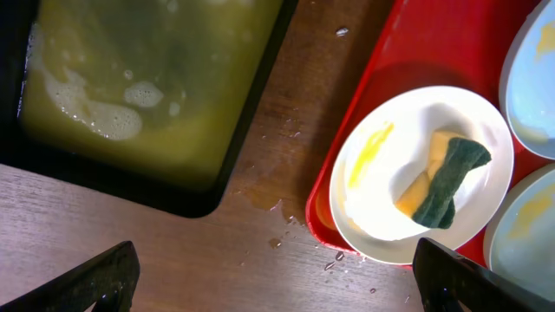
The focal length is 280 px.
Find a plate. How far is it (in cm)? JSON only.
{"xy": [440, 107], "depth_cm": 27.1}
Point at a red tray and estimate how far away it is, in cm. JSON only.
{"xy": [446, 38], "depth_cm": 25.3}
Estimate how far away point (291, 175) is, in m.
0.280
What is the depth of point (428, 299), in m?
0.090
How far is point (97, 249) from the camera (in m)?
0.282
